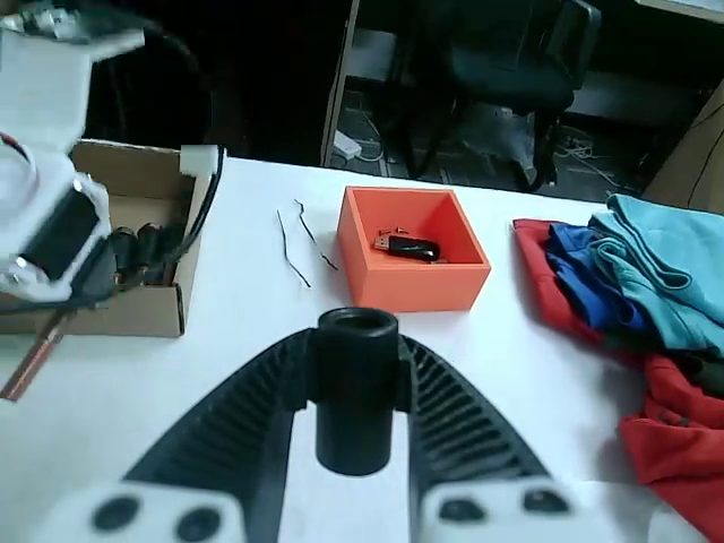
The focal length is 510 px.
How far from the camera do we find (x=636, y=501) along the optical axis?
33.1cm

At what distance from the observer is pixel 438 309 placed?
0.415 m

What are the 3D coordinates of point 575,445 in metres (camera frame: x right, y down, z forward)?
(0.141, 0.120, 0.354)

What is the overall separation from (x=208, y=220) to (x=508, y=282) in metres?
0.270

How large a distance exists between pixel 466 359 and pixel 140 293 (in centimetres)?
23.3

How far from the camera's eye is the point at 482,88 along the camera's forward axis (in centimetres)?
147.7

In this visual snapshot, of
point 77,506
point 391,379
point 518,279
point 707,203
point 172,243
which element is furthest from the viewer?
point 707,203

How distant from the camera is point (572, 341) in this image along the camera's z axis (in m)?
0.424

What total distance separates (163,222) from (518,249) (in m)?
0.323

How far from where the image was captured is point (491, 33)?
1.627 meters

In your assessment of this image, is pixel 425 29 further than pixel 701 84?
No

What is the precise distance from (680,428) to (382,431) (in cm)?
27.3

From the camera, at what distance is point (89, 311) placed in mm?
322

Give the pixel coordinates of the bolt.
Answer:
(27, 358)

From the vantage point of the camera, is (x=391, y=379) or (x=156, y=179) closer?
(x=391, y=379)

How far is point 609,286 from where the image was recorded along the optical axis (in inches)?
16.12

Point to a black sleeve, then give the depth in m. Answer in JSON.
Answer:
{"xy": [358, 391], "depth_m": 0.124}

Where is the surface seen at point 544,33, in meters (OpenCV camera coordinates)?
(0.570, -0.787, 1.689)

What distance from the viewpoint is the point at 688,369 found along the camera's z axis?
0.373 meters
